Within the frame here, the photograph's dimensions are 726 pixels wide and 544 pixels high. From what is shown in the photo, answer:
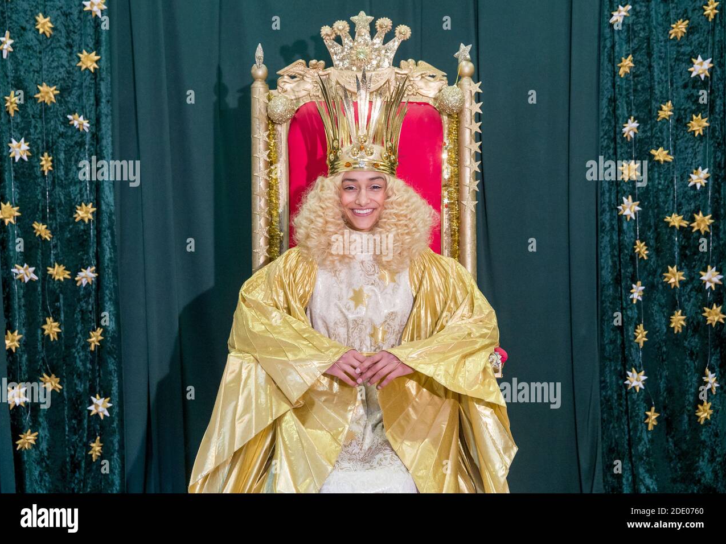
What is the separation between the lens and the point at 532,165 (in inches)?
131

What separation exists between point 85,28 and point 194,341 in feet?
4.62

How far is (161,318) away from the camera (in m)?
3.25

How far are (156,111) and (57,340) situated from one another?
1065 millimetres

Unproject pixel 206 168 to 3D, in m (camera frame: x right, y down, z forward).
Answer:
(-0.70, -0.46, 3.29)

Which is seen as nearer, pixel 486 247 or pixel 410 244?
pixel 410 244

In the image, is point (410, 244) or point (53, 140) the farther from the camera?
point (53, 140)

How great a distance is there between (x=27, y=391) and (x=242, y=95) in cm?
157

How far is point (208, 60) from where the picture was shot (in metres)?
3.27

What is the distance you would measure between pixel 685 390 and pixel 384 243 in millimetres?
1572

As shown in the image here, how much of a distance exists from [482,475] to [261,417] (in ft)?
2.36

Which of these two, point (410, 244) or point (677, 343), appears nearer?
point (410, 244)

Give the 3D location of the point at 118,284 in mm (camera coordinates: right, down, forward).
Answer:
(-1045, 52, 3157)

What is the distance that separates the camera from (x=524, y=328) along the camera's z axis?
3347 millimetres

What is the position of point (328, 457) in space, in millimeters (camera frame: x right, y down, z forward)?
(-106, 565, 2250)

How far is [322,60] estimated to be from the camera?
3295 mm

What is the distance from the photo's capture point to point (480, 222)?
3380 millimetres

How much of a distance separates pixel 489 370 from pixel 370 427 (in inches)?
16.9

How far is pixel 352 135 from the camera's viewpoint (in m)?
2.62

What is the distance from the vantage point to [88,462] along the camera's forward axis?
313 centimetres
